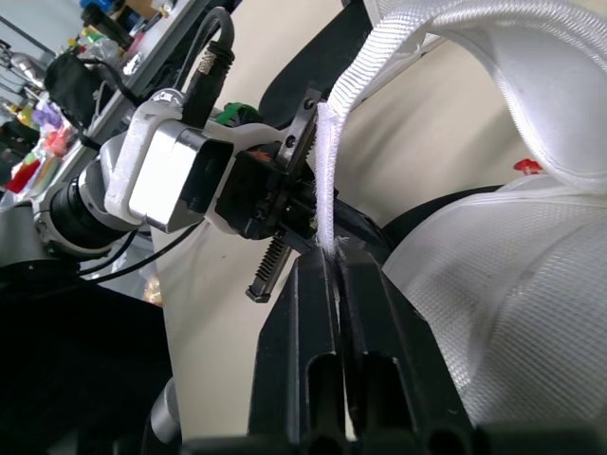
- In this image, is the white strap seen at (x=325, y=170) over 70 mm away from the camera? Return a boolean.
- true
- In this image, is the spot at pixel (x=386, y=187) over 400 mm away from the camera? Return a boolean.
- false
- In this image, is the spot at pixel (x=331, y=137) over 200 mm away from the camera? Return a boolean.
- false
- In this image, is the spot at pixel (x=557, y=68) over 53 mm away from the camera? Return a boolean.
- true
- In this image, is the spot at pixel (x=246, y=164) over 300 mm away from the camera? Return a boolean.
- false
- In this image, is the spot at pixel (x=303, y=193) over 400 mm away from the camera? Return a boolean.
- false
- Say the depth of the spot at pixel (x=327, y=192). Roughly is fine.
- 93 mm
